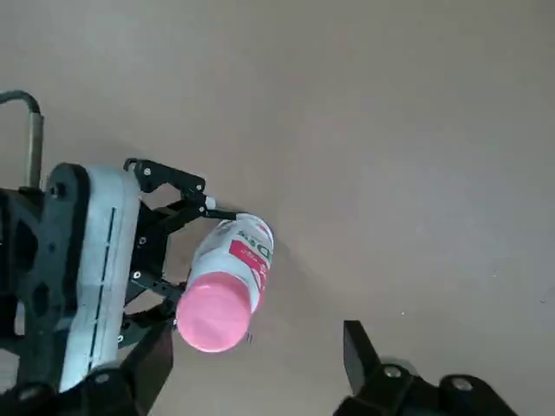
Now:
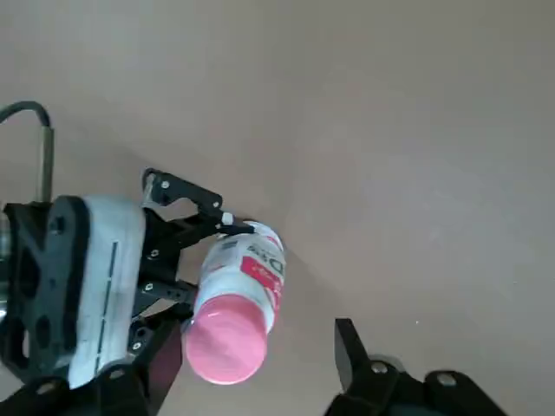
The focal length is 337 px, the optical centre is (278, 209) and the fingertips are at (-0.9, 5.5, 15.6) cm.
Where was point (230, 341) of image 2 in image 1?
[217, 312]
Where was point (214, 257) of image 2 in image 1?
[205, 245]
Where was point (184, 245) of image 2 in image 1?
[170, 230]
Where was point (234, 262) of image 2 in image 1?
[223, 245]
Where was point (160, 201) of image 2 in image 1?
[144, 188]
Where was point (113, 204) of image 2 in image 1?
[111, 171]
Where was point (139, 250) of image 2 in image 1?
[134, 221]
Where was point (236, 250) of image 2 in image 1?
[226, 236]
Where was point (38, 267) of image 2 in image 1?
[35, 237]
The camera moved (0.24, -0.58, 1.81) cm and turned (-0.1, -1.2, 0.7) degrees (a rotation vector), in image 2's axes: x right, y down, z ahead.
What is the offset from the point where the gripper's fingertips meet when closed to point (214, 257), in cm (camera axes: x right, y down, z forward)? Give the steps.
Same point in image 1: (205, 245)
Lens distortion: small
Without the rotation = (205, 245) rotated by (0.1, 1.2, -0.7) degrees = (213, 245)
Disparity in y = 245 - 257 = -12 px
Pixels from centre = 245 - 209 = 36 px
Depth = (focal length · move down - pixels from centre · move ahead) / disparity = (337 · (-0.58) - 36 · 1.81) / (-12) = (-195.46 - 65.16) / (-12) = -260.62 / (-12) = 21.7 cm
Right of the camera = (x - centre x) · depth / focal length = (214 - 278) · 21.7 / 337 = -4.1 cm
Down from the camera = (y - centre y) · depth / focal length = (257 - 209) · 21.7 / 337 = 3.1 cm
From the fingertips = (right, down, depth) - fingertips = (-4.1, 3.1, 21.7) - (-0.9, 5.5, 15.6) = (-3.2, -2.4, 6.1) cm
Would the fingertips close on that exact spot? no
